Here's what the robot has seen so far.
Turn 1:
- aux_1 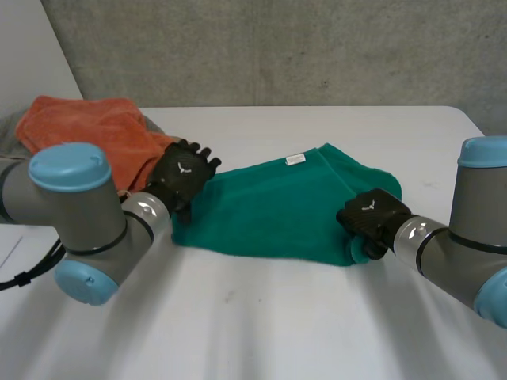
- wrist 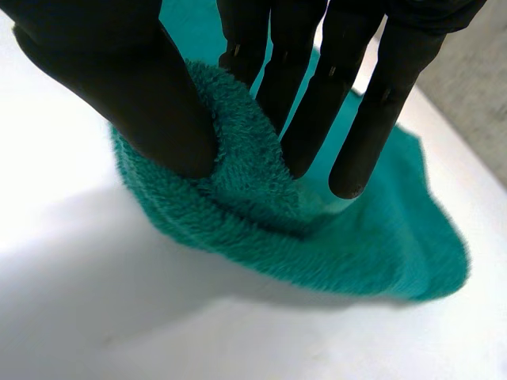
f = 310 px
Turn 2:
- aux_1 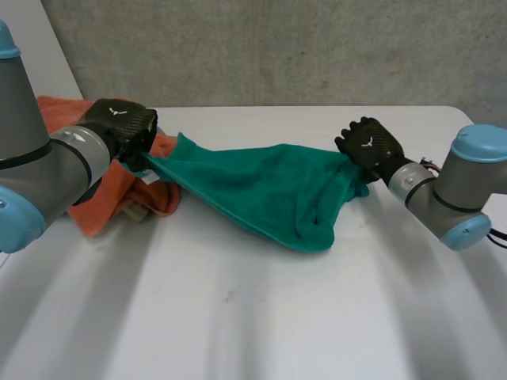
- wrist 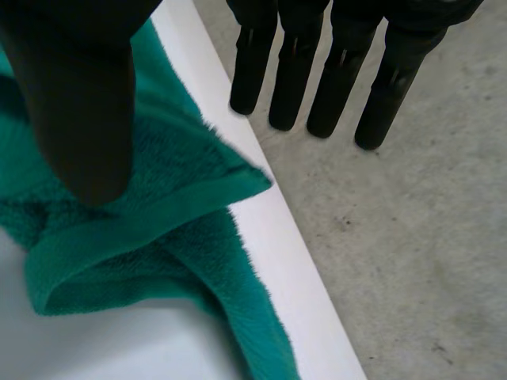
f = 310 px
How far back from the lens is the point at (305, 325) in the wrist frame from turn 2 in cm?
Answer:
Approx. 37.5 centimetres.
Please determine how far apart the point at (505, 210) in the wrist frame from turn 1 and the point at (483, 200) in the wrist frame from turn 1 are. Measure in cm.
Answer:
Approx. 5.8 centimetres.
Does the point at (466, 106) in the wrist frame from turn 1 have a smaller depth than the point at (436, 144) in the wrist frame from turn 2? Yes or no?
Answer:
No.
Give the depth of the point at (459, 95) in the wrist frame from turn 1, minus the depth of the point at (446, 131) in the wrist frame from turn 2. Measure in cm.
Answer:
11.4 centimetres.
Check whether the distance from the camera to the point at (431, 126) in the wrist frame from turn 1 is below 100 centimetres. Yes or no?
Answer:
Yes.
